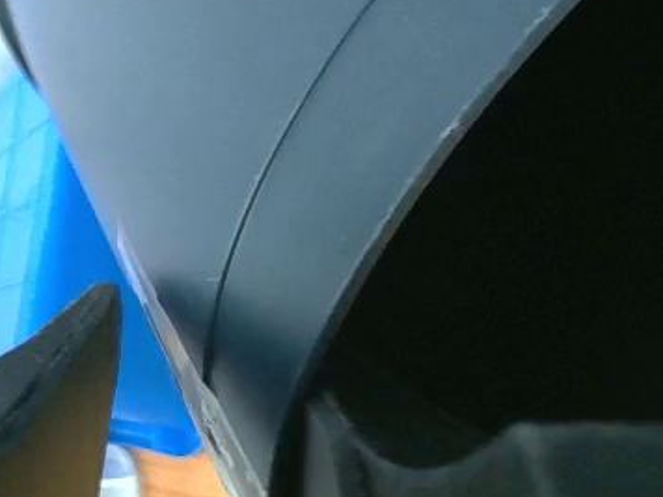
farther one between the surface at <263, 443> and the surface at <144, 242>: surface at <144, 242>
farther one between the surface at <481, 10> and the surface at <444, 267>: surface at <444, 267>
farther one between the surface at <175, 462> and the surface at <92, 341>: surface at <175, 462>
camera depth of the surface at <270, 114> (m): 0.095
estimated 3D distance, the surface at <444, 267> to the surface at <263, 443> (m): 0.111
